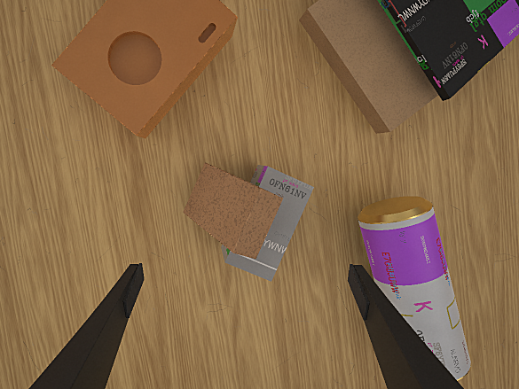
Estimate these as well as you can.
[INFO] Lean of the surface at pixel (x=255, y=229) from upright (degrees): 62
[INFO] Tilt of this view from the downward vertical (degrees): 12
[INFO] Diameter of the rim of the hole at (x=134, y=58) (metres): 0.03
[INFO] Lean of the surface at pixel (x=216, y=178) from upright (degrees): 28
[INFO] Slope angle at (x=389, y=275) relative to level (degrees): 58
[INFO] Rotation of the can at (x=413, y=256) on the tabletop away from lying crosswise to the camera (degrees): 74
